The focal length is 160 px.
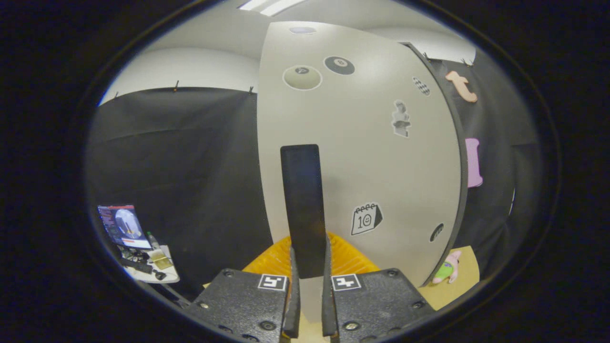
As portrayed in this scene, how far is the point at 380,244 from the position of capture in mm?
166

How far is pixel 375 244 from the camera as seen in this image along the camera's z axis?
0.166 meters
